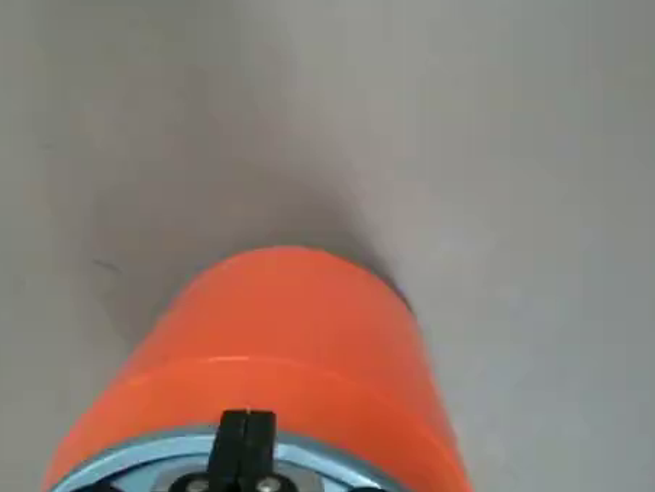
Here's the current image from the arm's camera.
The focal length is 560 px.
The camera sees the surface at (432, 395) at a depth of 24.6 centimeters.
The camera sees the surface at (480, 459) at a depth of 39.1 centimeters.
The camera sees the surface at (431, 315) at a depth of 36.7 centimeters.
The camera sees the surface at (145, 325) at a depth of 37.0 centimeters.
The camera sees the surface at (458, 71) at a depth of 33.2 centimeters.
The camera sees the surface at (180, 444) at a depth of 15.6 centimeters.
